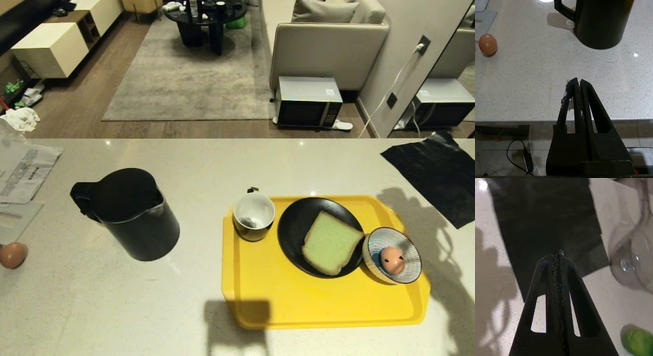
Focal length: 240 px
From the camera's viewpoint, the closer of pixel (598, 273) and pixel (534, 216) is pixel (534, 216).
The z-distance from the camera to pixel (545, 215) is 19 in.
The z-distance from the camera to the lime at pixel (639, 343) is 21 in.
